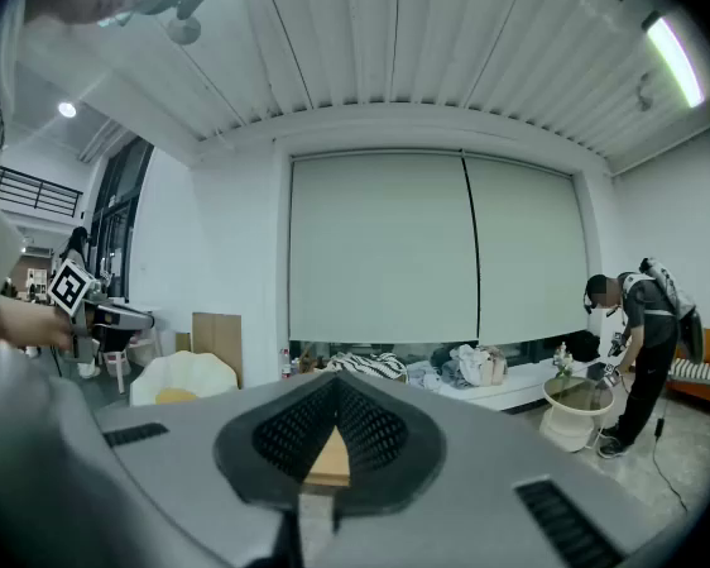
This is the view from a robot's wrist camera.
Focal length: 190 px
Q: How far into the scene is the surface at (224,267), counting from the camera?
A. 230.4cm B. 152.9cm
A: B
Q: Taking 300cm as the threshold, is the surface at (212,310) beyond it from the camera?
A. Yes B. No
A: B
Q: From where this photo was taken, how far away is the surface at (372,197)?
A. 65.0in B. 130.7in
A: A
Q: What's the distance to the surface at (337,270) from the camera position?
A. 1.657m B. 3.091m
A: A
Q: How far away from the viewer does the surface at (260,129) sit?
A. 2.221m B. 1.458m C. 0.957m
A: B
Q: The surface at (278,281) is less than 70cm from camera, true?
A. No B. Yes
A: A
